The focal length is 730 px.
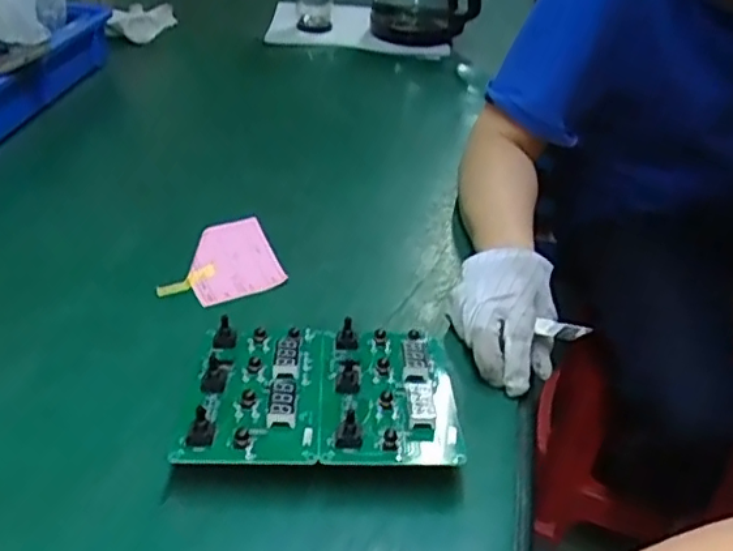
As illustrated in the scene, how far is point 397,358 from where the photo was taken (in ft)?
1.943

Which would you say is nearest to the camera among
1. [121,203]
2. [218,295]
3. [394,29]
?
[218,295]

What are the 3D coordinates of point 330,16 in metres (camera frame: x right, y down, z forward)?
(-0.064, -0.465, 1.318)

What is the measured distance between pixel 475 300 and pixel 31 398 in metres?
0.366

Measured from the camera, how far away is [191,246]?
0.757 metres

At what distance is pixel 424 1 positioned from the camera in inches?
52.31

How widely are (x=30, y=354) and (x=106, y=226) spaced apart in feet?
1.022

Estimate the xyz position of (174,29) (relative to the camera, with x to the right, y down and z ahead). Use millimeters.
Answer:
(-359, -459, 1370)

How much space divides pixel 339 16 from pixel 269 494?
1.026 meters

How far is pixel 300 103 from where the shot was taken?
1213 millimetres

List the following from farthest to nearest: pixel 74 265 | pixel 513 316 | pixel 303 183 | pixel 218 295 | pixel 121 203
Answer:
pixel 121 203 → pixel 303 183 → pixel 74 265 → pixel 218 295 → pixel 513 316

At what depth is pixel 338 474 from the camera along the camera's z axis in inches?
19.49

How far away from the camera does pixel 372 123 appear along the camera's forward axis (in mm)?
1106

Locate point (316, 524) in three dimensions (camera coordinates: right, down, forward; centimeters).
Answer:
(-3.3, 16.4, 48.3)

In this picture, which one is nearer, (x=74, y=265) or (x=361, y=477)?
(x=361, y=477)

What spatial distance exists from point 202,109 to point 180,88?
6.9cm

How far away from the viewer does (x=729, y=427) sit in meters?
0.936

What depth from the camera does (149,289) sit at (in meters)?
0.696

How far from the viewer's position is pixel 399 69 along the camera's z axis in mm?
1223

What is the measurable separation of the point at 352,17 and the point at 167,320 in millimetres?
844

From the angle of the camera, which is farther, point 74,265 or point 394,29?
point 394,29

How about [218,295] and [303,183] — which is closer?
[218,295]

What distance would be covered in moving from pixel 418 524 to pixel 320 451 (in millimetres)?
81
